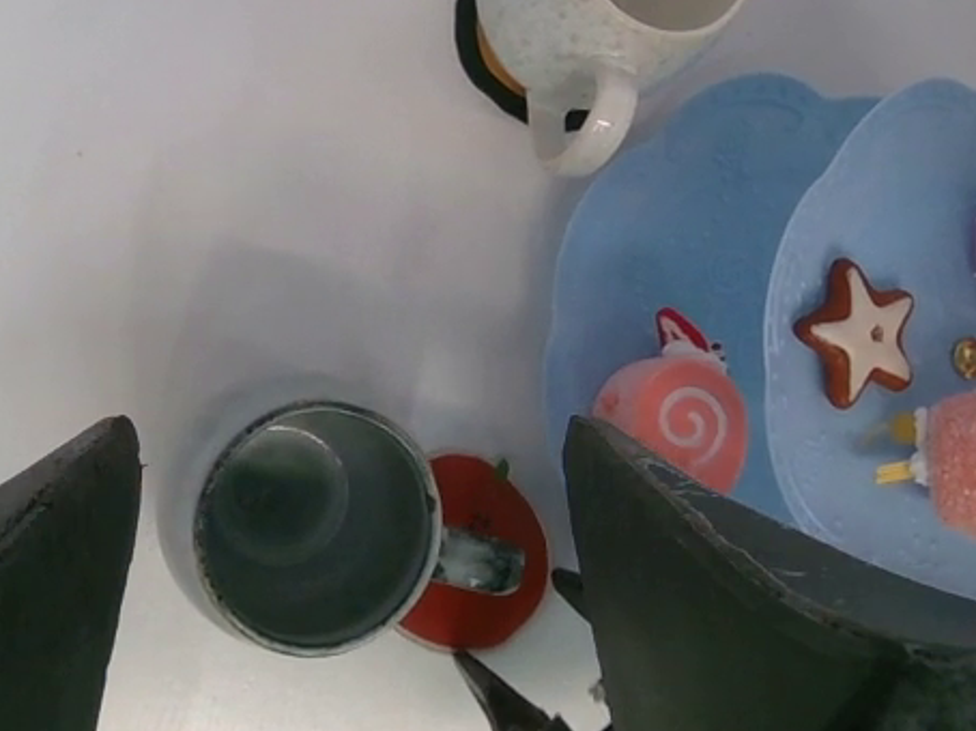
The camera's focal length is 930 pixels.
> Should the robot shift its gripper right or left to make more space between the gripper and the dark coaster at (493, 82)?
left
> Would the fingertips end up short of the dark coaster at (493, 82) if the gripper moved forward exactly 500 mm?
no
